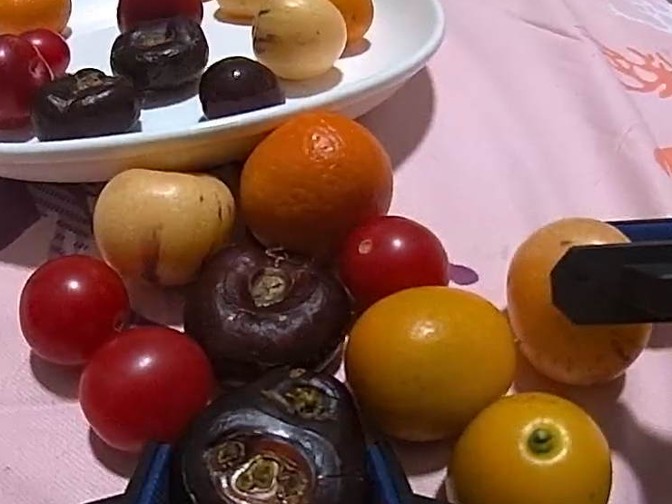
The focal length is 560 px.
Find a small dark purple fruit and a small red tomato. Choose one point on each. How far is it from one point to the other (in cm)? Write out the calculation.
Small dark purple fruit: pixel (271, 499), depth ≈ 10.4 cm
Small red tomato: pixel (150, 380), depth ≈ 11.9 cm
Difference across the image ≈ 3.4 cm
Depth difference = 11.9 − 10.4 = 1.5 cm
Straight-line distance = √(difference across the image² + depth difference²) = √(3.4² + 1.5²) = 3.7 cm
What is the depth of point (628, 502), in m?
0.114
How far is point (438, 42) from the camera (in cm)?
18.5
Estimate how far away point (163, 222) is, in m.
0.142
